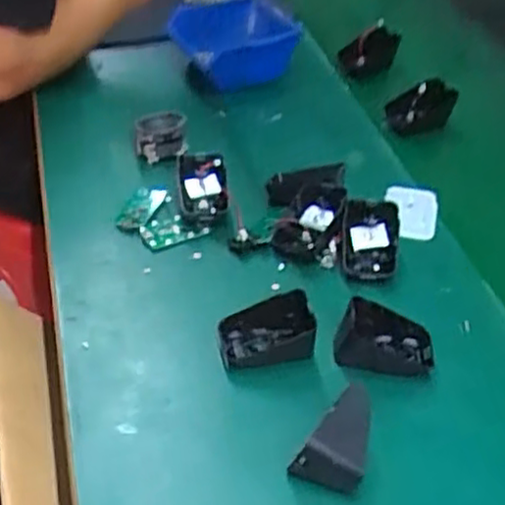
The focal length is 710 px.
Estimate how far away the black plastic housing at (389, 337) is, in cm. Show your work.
Edges: (333, 341), (432, 341)
True size ≈ 7.3 cm
Size in the image = 432 - 333 = 99 px
Distance from the camera = focal length * true size / size in the image = 710 * 7.3 / 99 = 52.4 cm
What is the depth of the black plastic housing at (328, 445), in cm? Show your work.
Edges: (361, 384), (294, 478)
True size ≈ 7.4 cm
Size in the image = sqrt((361 - 294)^2 + (478 - 384)^2) = 115 px
Distance from the camera = focal length * true size / size in the image = 710 * 7.4 / 115 = 45.7 cm
